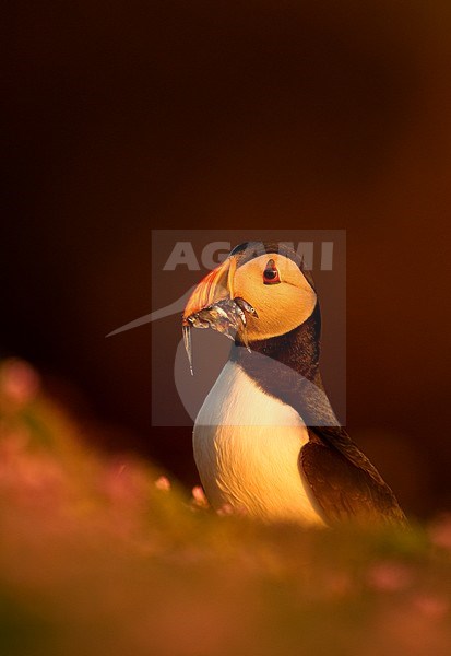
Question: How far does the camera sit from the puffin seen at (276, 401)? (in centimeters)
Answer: About 73 centimeters.

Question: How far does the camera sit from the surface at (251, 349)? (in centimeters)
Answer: About 76 centimeters.

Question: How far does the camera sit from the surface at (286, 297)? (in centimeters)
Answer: About 75 centimeters.

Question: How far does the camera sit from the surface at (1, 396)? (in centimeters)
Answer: About 42 centimeters.

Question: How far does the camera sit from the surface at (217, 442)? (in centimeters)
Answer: About 71 centimeters.

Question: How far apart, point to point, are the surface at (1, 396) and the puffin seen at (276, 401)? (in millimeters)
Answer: It comes to 337 millimeters.

